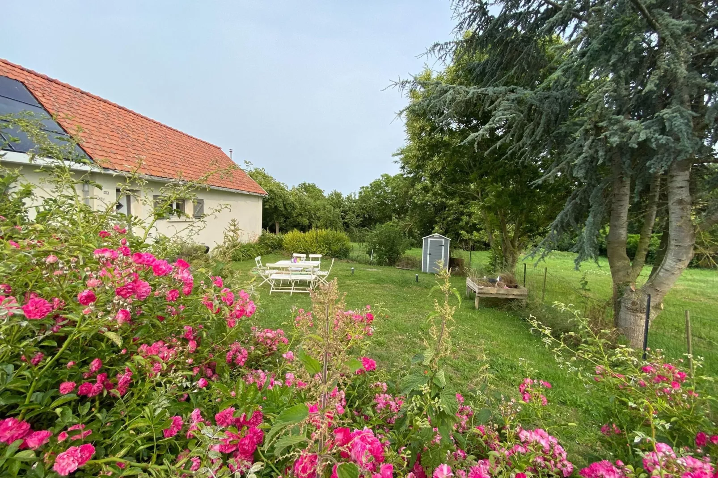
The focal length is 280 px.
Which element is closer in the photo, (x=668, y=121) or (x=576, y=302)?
(x=668, y=121)

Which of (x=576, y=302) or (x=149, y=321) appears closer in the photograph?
(x=149, y=321)

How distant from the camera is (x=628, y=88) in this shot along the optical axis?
4.35m

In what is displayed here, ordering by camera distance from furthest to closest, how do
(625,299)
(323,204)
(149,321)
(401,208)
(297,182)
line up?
(297,182) > (401,208) > (323,204) > (625,299) > (149,321)

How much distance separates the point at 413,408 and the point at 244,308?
106 centimetres

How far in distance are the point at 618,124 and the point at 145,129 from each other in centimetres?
1466

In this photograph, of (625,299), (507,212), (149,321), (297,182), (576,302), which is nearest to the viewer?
(149,321)

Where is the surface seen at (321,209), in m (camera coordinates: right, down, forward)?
(-2.76, -2.16, 20.62)

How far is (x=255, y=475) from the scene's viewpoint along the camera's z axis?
33.2 inches

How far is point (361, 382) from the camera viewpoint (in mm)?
1635

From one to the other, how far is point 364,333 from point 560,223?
5647 millimetres

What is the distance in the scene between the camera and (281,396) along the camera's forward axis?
1.22m

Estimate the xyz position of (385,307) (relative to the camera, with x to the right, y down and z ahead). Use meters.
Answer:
(0.64, 1.67, 6.85)

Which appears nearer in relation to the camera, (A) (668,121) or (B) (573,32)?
(A) (668,121)

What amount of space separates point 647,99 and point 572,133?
1015 millimetres

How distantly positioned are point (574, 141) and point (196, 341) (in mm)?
6608

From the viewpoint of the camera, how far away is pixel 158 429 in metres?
0.93

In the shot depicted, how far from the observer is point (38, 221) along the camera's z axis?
1427 mm

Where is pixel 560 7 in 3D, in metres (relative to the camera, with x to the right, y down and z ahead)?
(3.80, -4.35, 5.25)

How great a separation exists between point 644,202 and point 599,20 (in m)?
3.36

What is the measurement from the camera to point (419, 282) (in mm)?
10312

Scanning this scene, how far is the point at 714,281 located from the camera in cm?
1038

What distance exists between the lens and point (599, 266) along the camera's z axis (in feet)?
16.5
